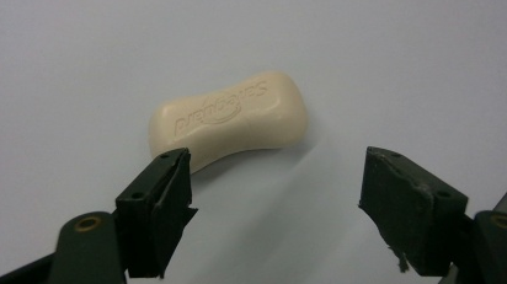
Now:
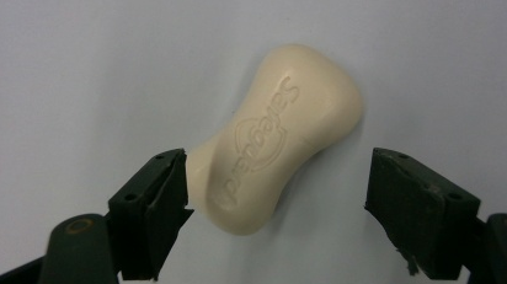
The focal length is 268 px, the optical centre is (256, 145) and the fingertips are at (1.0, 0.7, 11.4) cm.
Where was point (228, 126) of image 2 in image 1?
[208, 91]
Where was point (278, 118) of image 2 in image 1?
[242, 100]
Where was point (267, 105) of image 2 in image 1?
[241, 89]
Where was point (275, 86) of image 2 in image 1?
[253, 86]
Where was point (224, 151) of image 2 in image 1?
[195, 102]
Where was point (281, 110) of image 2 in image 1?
[247, 96]
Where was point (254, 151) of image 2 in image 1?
[212, 110]
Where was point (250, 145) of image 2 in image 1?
[213, 106]
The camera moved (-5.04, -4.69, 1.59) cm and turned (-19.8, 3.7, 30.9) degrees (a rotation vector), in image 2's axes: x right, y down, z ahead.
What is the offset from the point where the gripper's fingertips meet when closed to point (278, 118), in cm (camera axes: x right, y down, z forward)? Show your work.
Match in image 1: (242, 100)
Lens distortion: small
With the camera's turn undone = (242, 100) rotated by (19.8, -3.7, -30.9) degrees = (172, 20)
Shift in x = 172 - 278 = -106 px
Pixels from centre = 172 - 256 = -84 px
Depth = (focal length · move right - pixels from centre · move ahead) / shift = (268 · (-5.04) - (-84) · 1.59) / (-106) = (-1350.72 - (-133.56)) / (-106) = -1217.16 / (-106) = 11.5 cm
Right of the camera = (x - centre x) · depth / focal length = (278 - 256) · 11.5 / 268 = 0.9 cm
Down from the camera = (y - centre y) · depth / focal length = (118 - 145) · 11.5 / 268 = -1.2 cm
From the fingertips = (right, down, depth) - fingertips = (0.9, -1.2, 11.5) - (1.0, 0.7, 11.4) = (-0.1, -1.9, 0.1) cm
Is that point where the fingertips would close? maybe
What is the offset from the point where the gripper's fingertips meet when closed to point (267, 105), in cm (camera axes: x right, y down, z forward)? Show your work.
Match in image 1: (241, 89)
Lens distortion: small
With the camera's turn undone = (241, 89) rotated by (19.8, -3.7, -30.9) degrees = (163, 8)
Shift in x = 163 - 267 = -104 px
Pixels from centre = 163 - 256 = -93 px
Depth = (focal length · move right - pixels from centre · move ahead) / shift = (268 · (-5.04) - (-93) · 1.59) / (-104) = (-1350.72 - (-147.87)) / (-104) = -1202.85 / (-104) = 11.6 cm
Right of the camera = (x - centre x) · depth / focal length = (267 - 256) · 11.6 / 268 = 0.5 cm
Down from the camera = (y - centre y) · depth / focal length = (105 - 145) · 11.6 / 268 = -1.7 cm
From the fingertips = (right, down, depth) - fingertips = (0.5, -1.7, 11.6) - (1.0, 0.7, 11.4) = (-0.5, -2.4, 0.2) cm
Is that point where the fingertips would close? no
